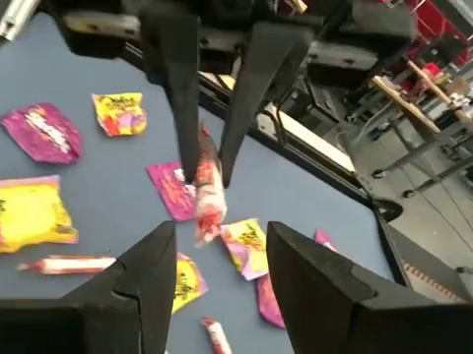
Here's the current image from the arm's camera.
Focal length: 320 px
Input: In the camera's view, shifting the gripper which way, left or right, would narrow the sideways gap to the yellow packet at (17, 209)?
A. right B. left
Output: B. left
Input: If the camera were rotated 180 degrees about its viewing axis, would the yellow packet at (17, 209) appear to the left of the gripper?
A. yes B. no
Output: B. no
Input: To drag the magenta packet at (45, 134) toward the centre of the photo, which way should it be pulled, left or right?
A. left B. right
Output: B. right
